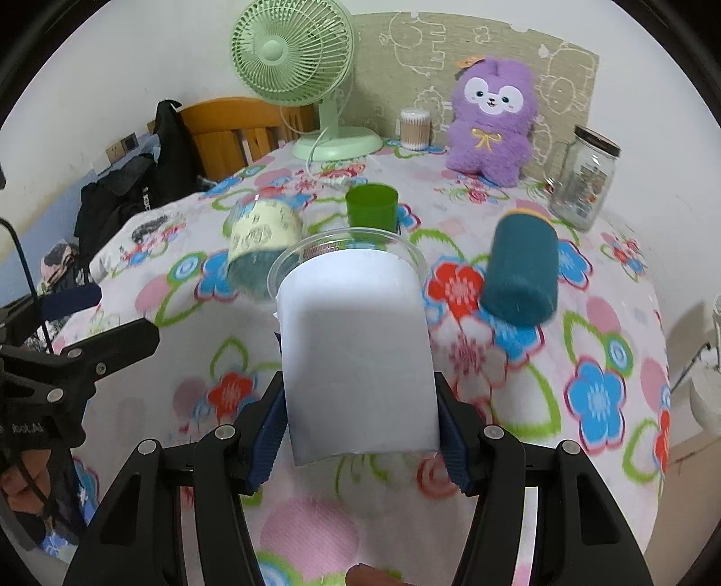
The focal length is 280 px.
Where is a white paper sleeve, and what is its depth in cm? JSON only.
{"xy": [356, 352], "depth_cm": 8.6}
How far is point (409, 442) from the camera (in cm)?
7.6
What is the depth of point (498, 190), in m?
0.351
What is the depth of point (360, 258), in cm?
10.0
